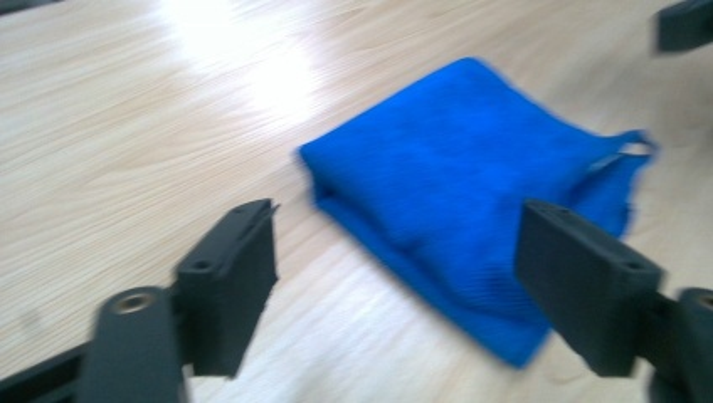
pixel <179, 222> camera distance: 0.19 m.
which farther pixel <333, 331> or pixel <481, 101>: Pixel <481, 101>.
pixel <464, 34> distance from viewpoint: 0.33 m.
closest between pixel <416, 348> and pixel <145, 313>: Pixel <145, 313>.
